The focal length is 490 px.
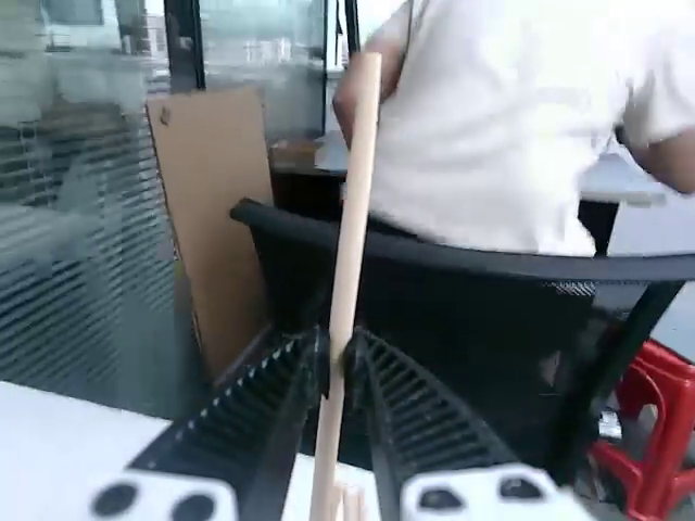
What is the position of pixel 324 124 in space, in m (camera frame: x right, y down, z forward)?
(-0.157, -0.608, 2.177)

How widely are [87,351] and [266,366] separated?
1001mm

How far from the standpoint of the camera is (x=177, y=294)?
121.5 centimetres

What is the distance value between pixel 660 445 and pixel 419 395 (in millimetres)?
1366

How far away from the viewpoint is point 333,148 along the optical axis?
1950 millimetres

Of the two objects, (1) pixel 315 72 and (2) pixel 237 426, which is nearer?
(2) pixel 237 426

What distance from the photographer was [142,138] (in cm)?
108.3

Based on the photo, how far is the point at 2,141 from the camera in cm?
78.9

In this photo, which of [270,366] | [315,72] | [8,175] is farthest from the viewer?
[315,72]

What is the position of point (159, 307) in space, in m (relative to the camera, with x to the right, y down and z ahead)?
(-0.472, 0.110, 1.156)

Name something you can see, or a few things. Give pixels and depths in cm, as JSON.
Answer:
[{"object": "single chopstick", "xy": [350, 217], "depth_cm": 13.7}]

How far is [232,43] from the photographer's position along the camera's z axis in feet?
4.690

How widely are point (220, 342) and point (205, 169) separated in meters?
0.459

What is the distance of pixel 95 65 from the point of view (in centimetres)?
96.5

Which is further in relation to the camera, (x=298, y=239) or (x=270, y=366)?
(x=298, y=239)

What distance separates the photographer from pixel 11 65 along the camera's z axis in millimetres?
802

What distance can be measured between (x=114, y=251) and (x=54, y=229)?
142 millimetres

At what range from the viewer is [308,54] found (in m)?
1.947
